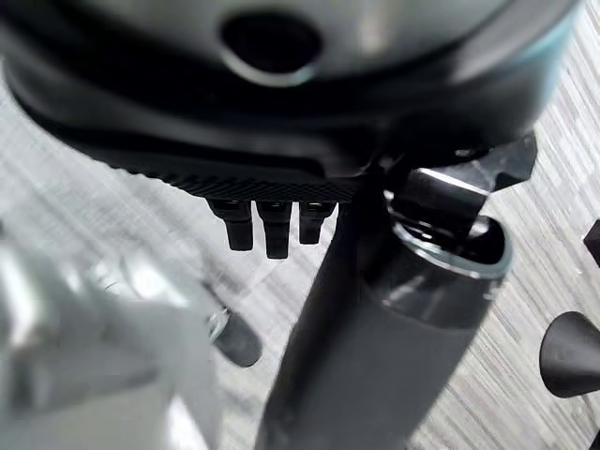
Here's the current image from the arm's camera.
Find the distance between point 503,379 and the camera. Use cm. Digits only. 74.2
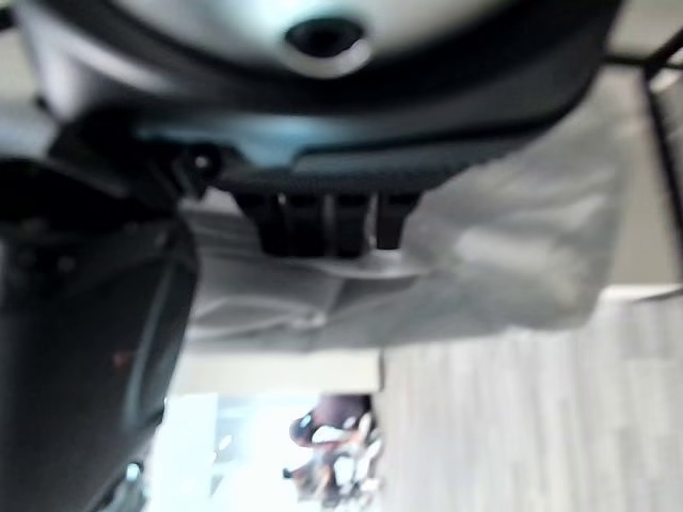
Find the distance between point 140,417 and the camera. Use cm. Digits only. 7.8
